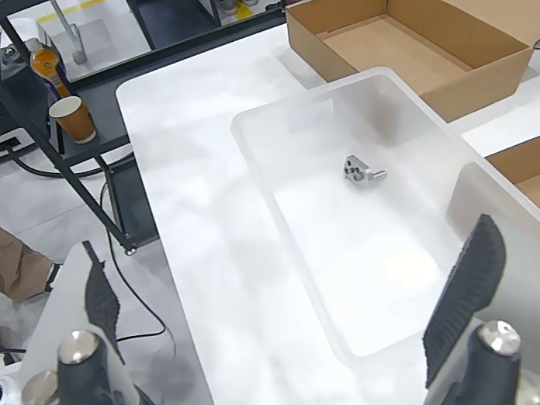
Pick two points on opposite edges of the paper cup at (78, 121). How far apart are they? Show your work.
Actual size ~ 11.6 cm
Edges: (59, 100), (93, 137)
Size in the image = sqrt((93 - 59)**2 + (137 - 100)**2) = 50 px
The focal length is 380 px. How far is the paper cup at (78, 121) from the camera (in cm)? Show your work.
Depth = focal length * actual size / size in the image = 380 * 11.6 / 50 = 88.2 cm
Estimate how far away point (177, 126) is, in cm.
56.7
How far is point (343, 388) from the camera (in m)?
0.316
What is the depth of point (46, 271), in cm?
110.7
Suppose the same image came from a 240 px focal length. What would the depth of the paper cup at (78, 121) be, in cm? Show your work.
Depth = focal length * actual size / size in the image = 240 * 11.6 / 50 = 55.7 cm
